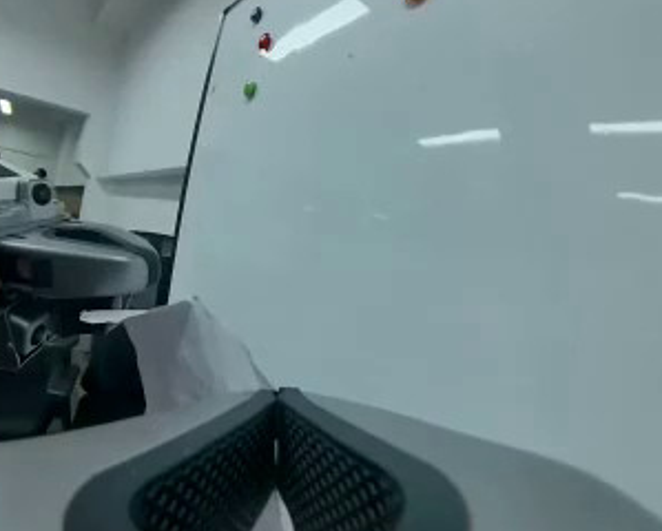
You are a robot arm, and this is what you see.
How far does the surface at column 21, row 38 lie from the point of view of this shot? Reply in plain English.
In this image, the depth of the surface at column 21, row 38 is roughly 198.7 centimeters.
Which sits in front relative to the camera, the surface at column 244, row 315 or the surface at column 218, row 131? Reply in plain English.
The nearer to the camera, of the surface at column 244, row 315 and the surface at column 218, row 131, is the surface at column 244, row 315.
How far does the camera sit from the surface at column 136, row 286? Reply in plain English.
The distance from the camera to the surface at column 136, row 286 is 18.6 centimeters.
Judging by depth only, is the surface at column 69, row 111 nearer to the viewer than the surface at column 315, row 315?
No
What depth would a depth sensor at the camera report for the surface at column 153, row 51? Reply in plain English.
From the viewpoint of this photo, the surface at column 153, row 51 is 198.8 centimeters away.
